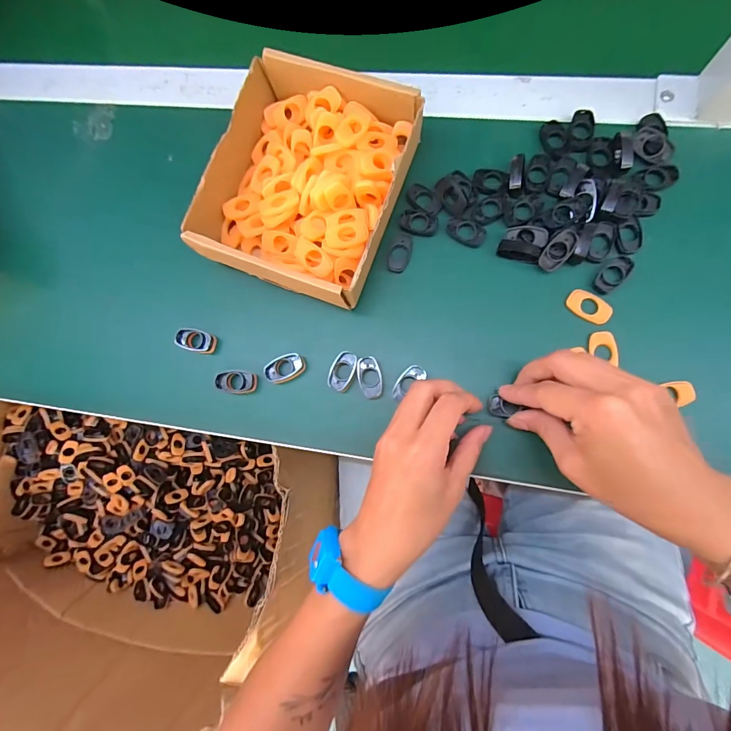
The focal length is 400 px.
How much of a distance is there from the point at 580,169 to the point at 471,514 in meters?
0.38

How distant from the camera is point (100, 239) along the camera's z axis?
15.03 inches

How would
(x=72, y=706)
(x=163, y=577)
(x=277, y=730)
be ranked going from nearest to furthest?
1. (x=277, y=730)
2. (x=72, y=706)
3. (x=163, y=577)

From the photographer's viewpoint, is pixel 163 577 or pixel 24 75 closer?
pixel 24 75

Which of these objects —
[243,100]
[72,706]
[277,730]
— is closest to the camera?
[277,730]

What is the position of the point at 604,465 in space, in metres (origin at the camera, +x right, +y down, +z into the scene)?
(0.138, 0.058, 0.229)

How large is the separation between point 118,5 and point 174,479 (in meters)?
0.75

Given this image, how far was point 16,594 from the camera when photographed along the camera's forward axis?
545 millimetres

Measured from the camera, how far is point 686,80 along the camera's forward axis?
317 mm

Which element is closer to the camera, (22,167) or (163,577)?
(22,167)

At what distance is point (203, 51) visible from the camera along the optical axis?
0.74 meters

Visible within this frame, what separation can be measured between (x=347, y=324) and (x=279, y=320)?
59 mm

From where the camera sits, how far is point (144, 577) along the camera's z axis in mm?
609

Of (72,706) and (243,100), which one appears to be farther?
(72,706)

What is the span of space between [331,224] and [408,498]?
209 mm

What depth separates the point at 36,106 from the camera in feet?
1.30

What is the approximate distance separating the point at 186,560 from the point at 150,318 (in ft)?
1.38

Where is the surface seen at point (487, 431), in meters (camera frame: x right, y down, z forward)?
(0.090, 0.049, 0.294)

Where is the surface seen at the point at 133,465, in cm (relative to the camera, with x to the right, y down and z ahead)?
(-34.1, 14.7, 58.3)

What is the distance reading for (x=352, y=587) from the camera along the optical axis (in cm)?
26.3

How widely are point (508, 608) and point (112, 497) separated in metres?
0.56

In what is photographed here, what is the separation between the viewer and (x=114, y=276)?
381 millimetres

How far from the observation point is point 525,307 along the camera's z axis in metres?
0.32
